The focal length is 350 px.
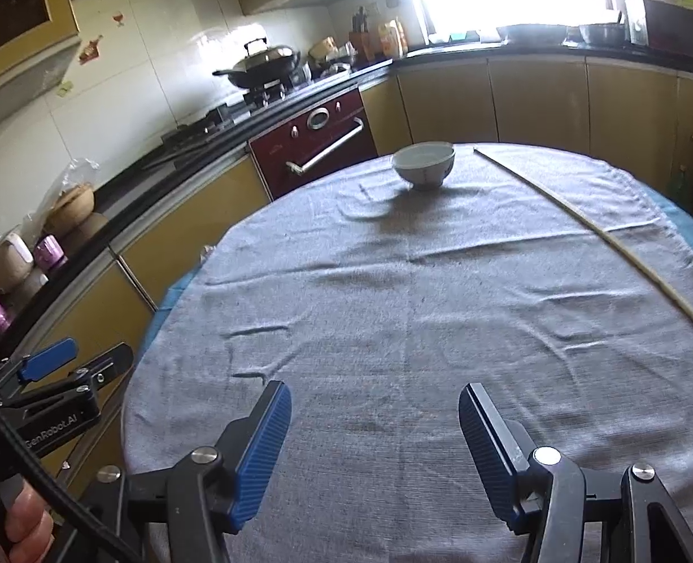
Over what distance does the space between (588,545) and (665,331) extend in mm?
222

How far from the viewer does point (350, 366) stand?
342mm

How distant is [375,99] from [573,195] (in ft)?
3.508

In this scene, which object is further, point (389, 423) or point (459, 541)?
point (389, 423)

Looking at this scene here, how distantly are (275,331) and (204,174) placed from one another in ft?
1.641

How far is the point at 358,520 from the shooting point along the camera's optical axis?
0.717 feet

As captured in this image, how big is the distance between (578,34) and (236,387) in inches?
76.47

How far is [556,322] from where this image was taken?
0.972 ft

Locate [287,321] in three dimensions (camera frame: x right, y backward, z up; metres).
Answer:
(-0.073, -0.426, -0.049)

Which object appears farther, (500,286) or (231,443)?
(500,286)

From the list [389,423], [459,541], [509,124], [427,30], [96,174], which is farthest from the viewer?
[427,30]

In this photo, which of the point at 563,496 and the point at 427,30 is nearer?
the point at 563,496

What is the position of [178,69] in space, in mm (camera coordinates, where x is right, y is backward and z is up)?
(-702, -1105, 867)

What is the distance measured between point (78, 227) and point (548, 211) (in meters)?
1.091

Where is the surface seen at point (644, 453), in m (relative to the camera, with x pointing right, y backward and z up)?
(0.227, -0.167, -0.131)

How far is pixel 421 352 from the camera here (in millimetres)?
326

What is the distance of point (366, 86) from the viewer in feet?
4.002

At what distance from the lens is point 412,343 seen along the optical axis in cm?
33.9

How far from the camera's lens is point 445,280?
39.4 cm

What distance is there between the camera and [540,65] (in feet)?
3.429

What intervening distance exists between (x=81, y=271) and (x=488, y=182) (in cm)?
75.4

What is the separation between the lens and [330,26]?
178.8 centimetres

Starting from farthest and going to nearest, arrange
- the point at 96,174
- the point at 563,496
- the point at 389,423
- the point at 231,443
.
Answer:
the point at 96,174 > the point at 389,423 > the point at 231,443 > the point at 563,496
